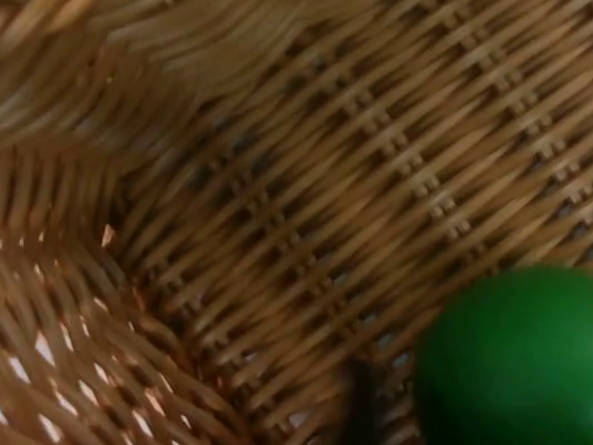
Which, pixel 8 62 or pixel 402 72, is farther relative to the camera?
pixel 402 72

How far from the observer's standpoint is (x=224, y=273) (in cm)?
13.9

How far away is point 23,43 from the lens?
0.097 metres

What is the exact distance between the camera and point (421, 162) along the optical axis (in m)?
0.141

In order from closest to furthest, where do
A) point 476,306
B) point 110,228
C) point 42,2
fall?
1. point 42,2
2. point 476,306
3. point 110,228

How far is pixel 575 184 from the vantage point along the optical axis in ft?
0.466

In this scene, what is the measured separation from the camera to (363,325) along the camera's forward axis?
0.143 metres

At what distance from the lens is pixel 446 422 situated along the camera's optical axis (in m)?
0.112

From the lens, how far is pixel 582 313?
106 millimetres

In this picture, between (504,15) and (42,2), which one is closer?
(42,2)

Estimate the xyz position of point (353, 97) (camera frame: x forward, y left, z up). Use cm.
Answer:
(14.0, -1.2, 2.6)

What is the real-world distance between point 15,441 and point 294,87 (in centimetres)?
8.3

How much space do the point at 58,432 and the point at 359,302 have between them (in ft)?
0.212

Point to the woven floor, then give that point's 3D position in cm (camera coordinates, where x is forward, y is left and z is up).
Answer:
(264, 162), at (14.0, 0.7, 1.2)

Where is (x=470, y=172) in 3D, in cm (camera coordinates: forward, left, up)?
(14.2, -3.6, 1.0)

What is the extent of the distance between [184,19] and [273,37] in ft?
0.074

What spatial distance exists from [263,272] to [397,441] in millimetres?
46

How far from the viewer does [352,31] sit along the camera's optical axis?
0.458 ft
